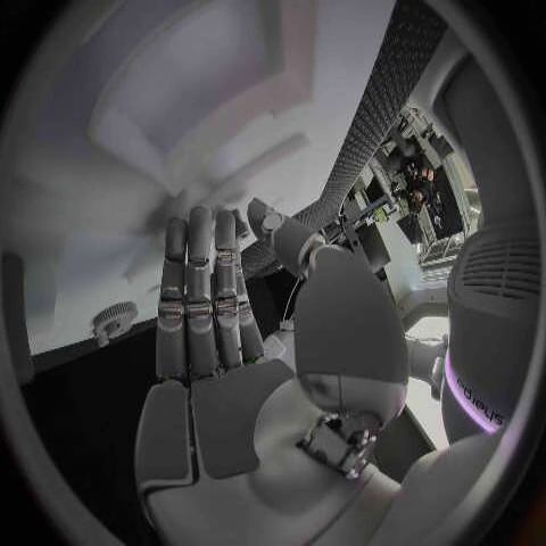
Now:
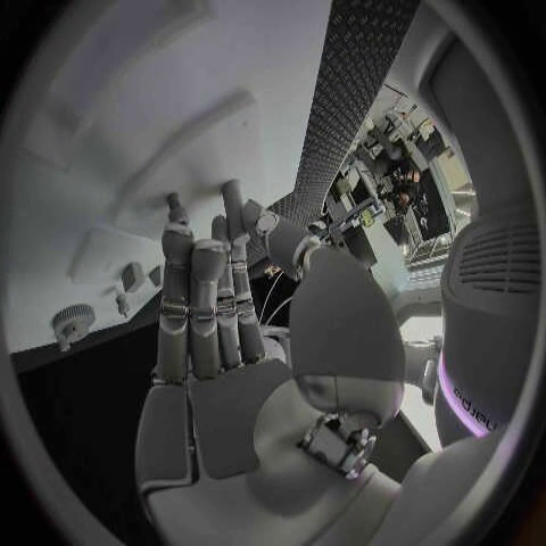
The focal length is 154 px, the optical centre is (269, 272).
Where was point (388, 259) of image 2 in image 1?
[401, 258]
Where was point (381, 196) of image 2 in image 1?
[395, 193]
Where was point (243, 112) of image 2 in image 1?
[299, 147]
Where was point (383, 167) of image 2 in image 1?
[397, 164]
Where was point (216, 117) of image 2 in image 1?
[279, 151]
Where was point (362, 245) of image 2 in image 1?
[376, 243]
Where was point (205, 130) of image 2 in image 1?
[270, 160]
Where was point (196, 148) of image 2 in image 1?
[260, 173]
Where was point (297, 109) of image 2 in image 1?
[334, 140]
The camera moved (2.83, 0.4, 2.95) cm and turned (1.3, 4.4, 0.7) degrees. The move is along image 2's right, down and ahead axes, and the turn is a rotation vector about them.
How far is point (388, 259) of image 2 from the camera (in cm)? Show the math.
Same point in image 1: (401, 258)
Lens distortion: too large to triangulate
Depth: about 306.3 cm
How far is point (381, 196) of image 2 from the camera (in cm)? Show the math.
Same point in image 1: (395, 193)
Lens distortion: too large to triangulate
Depth: about 174.9 cm
